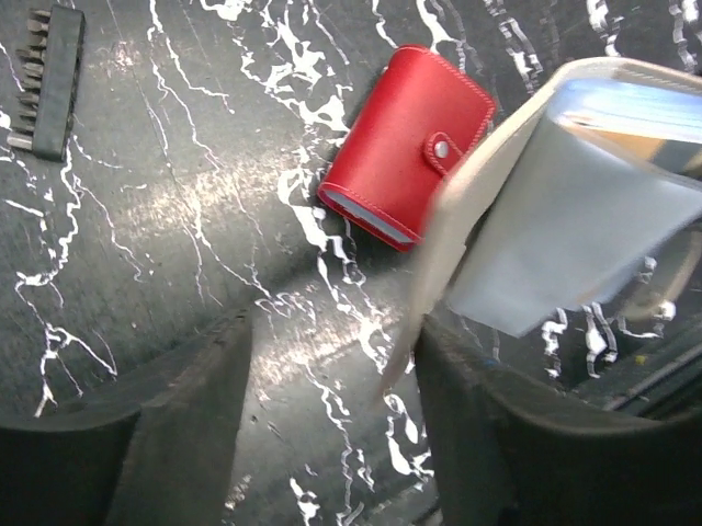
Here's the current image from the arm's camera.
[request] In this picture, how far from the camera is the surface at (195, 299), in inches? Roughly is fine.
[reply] 10
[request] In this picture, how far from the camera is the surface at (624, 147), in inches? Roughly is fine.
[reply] 5
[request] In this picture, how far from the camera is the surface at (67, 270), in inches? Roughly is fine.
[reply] 9
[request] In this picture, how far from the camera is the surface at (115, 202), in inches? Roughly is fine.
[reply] 10
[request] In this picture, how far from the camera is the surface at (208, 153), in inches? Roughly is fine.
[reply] 10
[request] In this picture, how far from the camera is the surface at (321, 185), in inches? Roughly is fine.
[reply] 10
